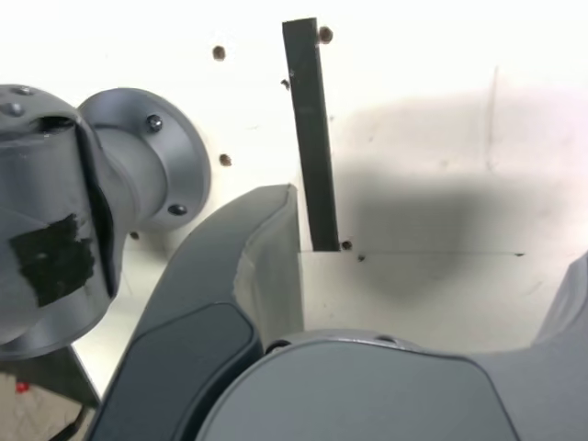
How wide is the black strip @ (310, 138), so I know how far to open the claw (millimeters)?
approx. 19 mm

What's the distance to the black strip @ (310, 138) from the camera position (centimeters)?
approx. 22.5 cm

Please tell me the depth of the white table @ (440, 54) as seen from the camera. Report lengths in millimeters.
approx. 189 mm

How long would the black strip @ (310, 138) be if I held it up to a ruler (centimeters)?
approx. 14.9 cm

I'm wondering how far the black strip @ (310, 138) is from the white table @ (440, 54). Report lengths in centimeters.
approx. 8.4 cm

